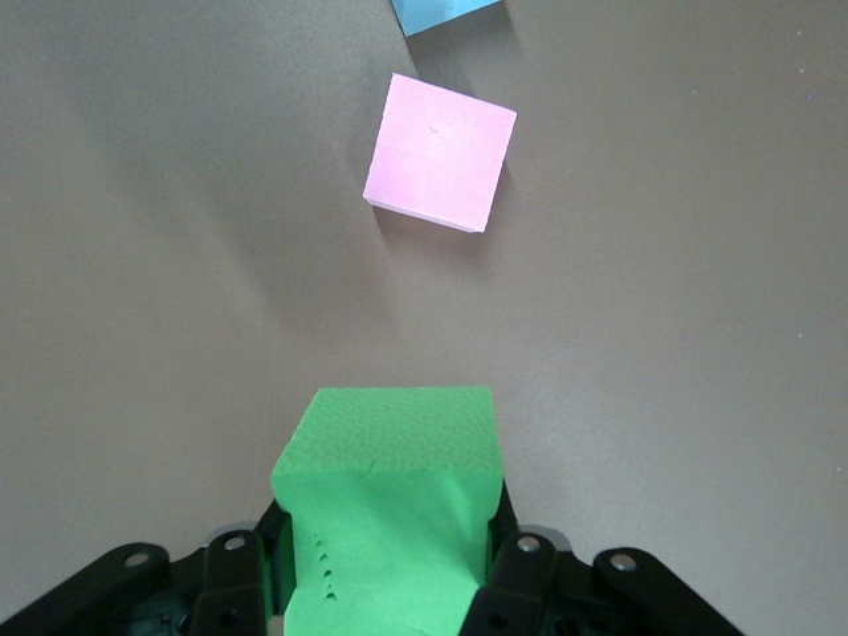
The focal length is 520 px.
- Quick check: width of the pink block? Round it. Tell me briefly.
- Probably around 6 cm.
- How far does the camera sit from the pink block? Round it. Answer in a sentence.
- It's about 25 cm away.
